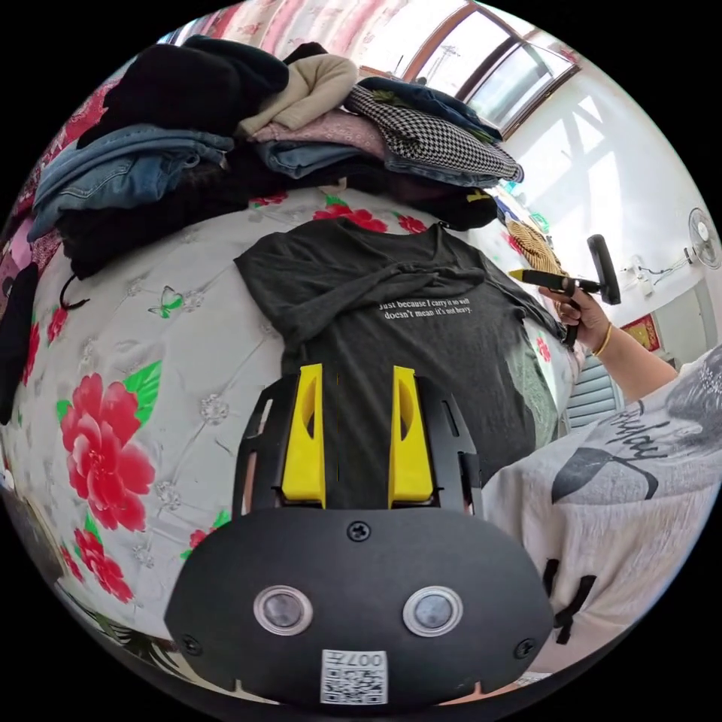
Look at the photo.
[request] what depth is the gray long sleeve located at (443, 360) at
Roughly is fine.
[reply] 334 mm
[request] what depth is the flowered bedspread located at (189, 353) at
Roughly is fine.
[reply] 211 mm
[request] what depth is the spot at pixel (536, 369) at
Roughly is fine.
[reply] 437 mm
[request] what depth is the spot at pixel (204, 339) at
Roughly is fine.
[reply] 224 mm
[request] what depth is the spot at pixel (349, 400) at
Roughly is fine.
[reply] 262 mm
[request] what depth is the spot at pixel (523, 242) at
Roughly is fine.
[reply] 738 mm
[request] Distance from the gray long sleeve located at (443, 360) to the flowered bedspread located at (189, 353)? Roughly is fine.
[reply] 369 mm
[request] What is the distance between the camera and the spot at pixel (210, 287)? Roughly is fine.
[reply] 244 mm
